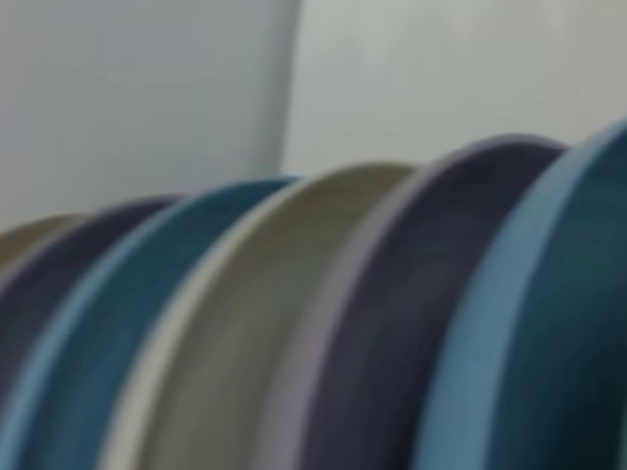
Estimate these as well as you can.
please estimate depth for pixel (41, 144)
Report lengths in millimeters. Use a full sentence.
Pixel (41, 144) appears at a camera distance of 394 millimeters.

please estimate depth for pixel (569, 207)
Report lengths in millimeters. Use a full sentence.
Pixel (569, 207) appears at a camera distance of 216 millimeters.

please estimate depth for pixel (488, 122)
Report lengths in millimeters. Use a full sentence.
Pixel (488, 122) appears at a camera distance of 430 millimeters.

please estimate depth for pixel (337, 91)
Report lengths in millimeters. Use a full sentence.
Pixel (337, 91) appears at a camera distance of 468 millimeters.

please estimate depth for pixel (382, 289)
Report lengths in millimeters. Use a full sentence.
Pixel (382, 289) appears at a camera distance of 228 millimeters.

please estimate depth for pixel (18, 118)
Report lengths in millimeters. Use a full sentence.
Pixel (18, 118) appears at a camera distance of 387 millimeters.

